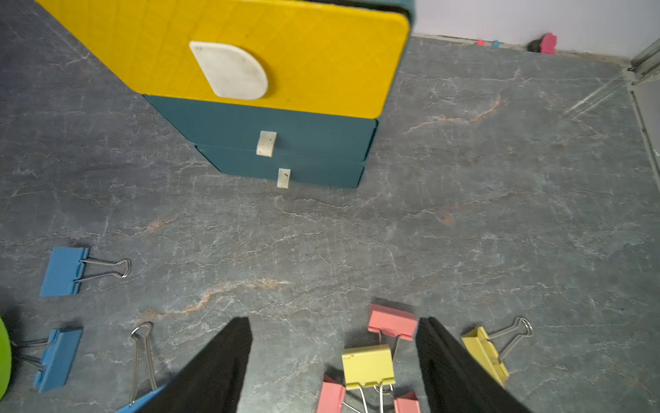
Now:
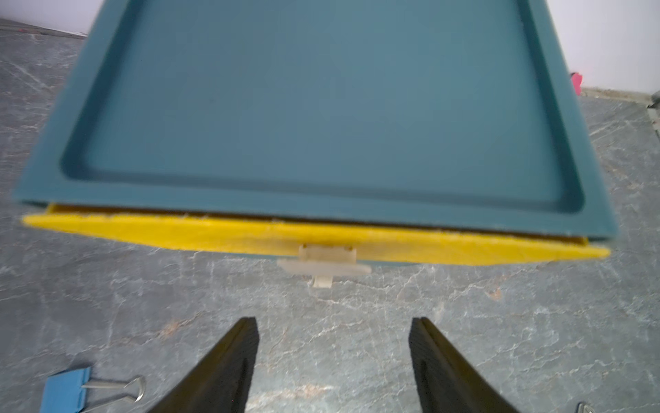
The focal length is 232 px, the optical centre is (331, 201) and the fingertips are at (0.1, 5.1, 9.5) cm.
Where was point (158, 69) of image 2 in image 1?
out of view
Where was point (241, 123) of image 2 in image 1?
out of view
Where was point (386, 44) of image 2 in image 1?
out of view
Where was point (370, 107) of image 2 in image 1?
out of view
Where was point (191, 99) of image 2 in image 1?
out of view
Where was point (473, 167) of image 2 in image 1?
out of view
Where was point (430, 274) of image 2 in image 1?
[386, 198]
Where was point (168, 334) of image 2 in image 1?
[153, 229]
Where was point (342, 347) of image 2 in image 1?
[300, 251]
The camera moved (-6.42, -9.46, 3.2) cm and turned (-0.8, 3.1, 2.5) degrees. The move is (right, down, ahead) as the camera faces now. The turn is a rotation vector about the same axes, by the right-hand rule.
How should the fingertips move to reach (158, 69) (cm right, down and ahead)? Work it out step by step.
Match in image 1: out of view, so can't triangulate
Depth by eye ~ 7.9 cm
Right of the camera ~ -5.9 cm
Down from the camera ~ -4.2 cm
Offset = (right, down, depth) - fingertips = (-5.9, -4.2, 7.9) - (0.1, 5.1, 9.5) = (-6.0, -9.3, -1.6) cm
Between the fingers? no
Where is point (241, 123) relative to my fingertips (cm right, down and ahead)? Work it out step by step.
Match in image 1: out of view, so can't triangulate
Depth by eye ~ 7.6 cm
Right of the camera ~ -2.9 cm
Down from the camera ~ -2.4 cm
Offset = (right, down, depth) - fingertips = (-2.9, -2.4, 7.6) - (0.1, 5.1, 9.5) = (-3.0, -7.5, -1.9) cm
Between the fingers? no
